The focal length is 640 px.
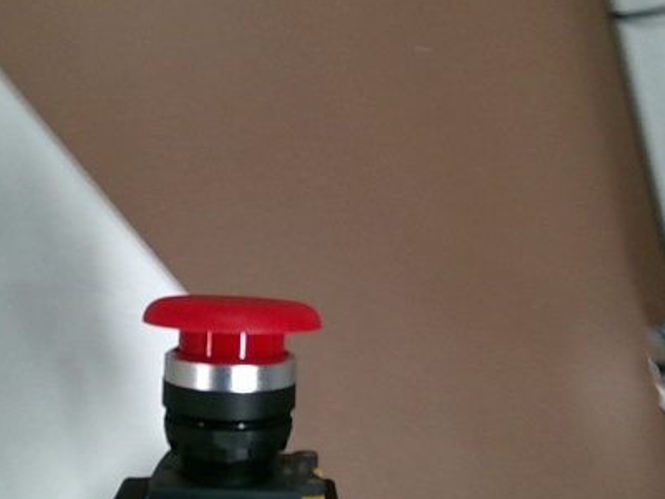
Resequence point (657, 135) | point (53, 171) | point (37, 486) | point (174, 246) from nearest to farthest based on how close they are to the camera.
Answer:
1. point (37, 486)
2. point (53, 171)
3. point (174, 246)
4. point (657, 135)

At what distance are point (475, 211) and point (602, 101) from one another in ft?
0.546

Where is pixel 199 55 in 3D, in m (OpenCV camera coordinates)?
(-0.107, -0.155, 0.515)

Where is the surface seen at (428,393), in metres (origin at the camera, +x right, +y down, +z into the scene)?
(0.078, 0.119, 0.533)

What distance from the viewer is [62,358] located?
1.108ft

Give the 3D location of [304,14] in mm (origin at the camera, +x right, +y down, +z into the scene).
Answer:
(-25, -197, 547)

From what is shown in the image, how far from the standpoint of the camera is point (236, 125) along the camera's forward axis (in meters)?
0.516

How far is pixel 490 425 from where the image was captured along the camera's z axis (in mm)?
544

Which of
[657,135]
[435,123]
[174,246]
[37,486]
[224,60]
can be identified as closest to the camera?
[37,486]

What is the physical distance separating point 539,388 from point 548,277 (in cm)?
9.7

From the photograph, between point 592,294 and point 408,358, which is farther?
point 592,294

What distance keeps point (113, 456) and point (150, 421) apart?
0.088 feet

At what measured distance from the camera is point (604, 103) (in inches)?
24.18

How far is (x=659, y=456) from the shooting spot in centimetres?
58.4

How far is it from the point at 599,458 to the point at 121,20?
1.777ft

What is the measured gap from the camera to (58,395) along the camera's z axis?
335mm

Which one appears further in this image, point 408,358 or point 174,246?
point 408,358

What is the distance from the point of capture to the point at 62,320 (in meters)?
0.341

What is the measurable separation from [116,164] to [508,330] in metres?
0.351

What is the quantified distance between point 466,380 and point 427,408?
0.043 meters

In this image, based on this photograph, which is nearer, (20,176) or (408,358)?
(20,176)

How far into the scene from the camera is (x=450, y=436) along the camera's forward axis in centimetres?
53.3

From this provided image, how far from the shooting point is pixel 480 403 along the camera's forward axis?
0.544 metres
